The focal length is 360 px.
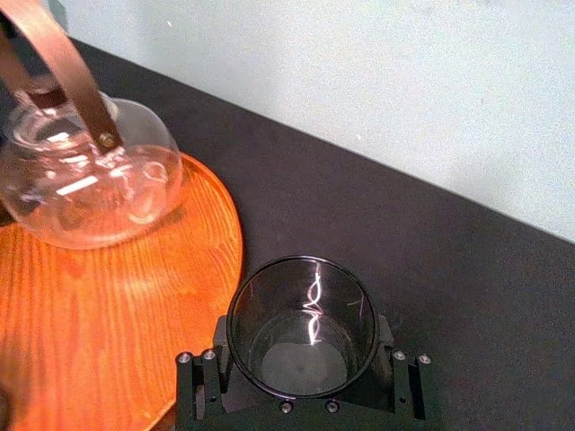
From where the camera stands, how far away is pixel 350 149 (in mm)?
391

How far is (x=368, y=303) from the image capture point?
171mm

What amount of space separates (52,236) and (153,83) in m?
0.331

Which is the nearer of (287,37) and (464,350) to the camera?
(464,350)

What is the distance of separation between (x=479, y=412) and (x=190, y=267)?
0.224 metres

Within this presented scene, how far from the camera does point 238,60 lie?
0.417 metres

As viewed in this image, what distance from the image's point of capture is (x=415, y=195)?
0.336m

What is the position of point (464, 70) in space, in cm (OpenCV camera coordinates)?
(13.4, -11.6, 26.9)

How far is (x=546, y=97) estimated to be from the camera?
0.245 m

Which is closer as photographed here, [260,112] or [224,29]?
[224,29]

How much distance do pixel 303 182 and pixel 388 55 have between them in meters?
0.137

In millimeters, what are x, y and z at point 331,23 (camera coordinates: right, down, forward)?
(37, -177, 315)

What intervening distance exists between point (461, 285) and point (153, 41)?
0.512m

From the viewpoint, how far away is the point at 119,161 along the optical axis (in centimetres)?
26.0

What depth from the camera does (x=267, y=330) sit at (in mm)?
191

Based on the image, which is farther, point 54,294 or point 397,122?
point 397,122

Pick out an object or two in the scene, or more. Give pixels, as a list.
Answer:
- glass [302,315]

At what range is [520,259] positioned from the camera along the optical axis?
0.282m
